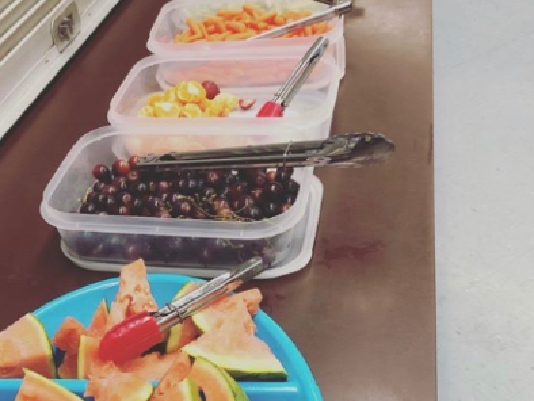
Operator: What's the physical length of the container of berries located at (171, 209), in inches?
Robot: 12.2 in
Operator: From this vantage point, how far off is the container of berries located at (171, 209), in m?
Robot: 1.118 m
